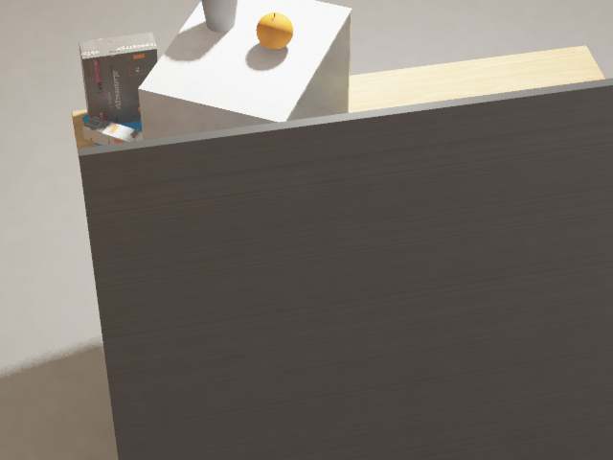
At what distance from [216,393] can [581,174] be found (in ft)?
2.866

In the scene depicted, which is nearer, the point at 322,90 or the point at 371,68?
the point at 322,90

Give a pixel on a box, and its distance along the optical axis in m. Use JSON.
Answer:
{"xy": [116, 75], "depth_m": 3.390}

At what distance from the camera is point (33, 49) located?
4.893 metres

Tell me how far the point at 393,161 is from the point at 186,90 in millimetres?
519

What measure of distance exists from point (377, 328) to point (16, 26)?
7.666ft

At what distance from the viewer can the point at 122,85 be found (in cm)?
341.4

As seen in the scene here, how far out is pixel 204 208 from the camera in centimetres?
278.6

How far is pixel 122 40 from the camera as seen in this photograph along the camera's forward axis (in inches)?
133.34

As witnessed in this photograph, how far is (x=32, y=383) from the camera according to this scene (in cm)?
387.0

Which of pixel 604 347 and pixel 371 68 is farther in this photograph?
pixel 371 68

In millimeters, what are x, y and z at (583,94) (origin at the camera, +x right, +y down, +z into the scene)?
(511, -250, 2791)

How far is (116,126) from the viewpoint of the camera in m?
3.424

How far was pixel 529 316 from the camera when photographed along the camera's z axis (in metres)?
3.192

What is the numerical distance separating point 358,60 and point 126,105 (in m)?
1.538

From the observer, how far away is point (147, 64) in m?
3.391

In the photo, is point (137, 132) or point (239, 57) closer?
point (239, 57)

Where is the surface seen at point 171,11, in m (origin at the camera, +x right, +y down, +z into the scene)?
(-0.449, -0.730, 5.050)
